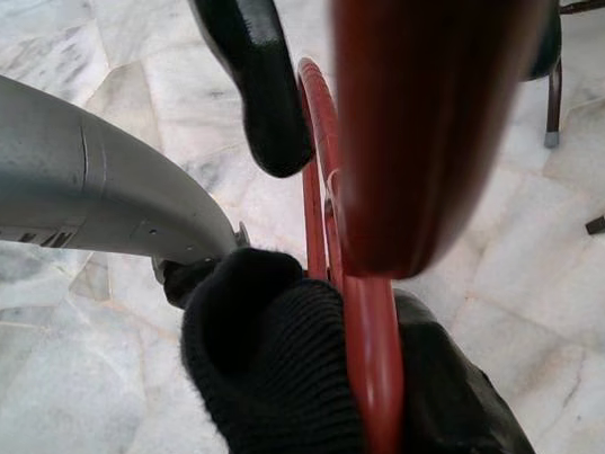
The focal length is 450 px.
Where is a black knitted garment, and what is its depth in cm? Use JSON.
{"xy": [264, 335], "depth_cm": 6.7}
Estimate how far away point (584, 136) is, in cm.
88.3
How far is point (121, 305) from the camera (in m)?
0.905
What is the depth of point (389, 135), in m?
0.074
